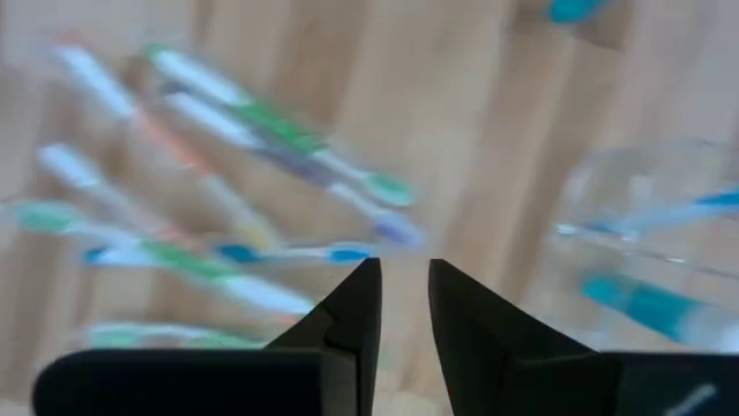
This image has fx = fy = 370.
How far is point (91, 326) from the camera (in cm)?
25.1
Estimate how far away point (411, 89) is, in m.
0.241
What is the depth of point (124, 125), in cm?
23.5
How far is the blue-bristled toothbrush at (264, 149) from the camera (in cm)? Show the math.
Physical size: about 19.3 cm
Endpoints: (165, 90), (422, 243)
Size in the image = sqrt((422 - 165)^2 + (243 - 90)^2) = 299 px
Depth = focal length * physical size / size in the image = 370 * 19.3 / 299 = 23.9 cm
